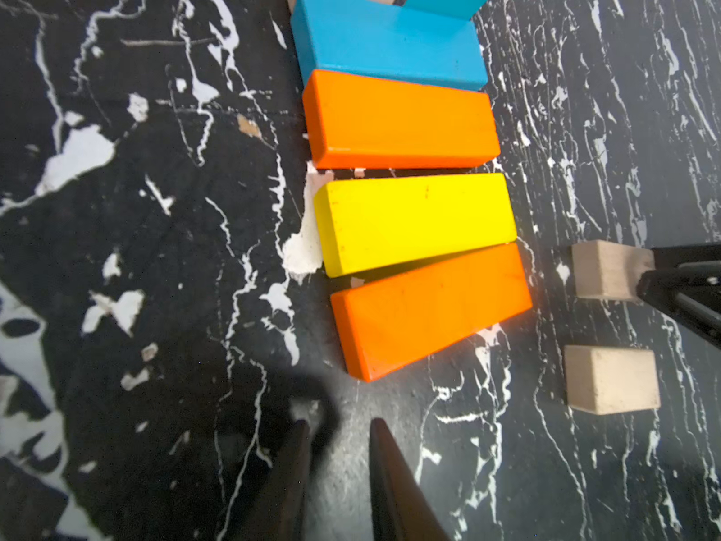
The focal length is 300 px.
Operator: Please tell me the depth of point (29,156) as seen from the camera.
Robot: Around 3 inches.
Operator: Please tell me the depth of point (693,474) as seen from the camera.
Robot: Around 9 inches.
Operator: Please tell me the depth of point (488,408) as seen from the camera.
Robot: Around 6 inches.
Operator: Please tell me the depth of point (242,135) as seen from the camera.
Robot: Around 4 inches.
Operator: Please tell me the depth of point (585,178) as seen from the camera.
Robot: Around 8 inches.
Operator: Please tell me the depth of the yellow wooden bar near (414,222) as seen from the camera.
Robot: Around 4 inches.
